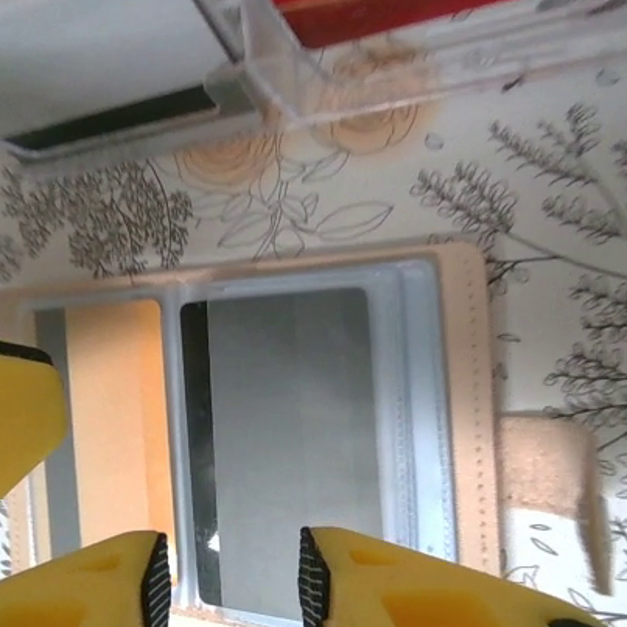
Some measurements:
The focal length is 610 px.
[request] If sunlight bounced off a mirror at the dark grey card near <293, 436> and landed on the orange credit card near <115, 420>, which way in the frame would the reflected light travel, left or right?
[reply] left
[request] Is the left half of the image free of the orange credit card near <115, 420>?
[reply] no
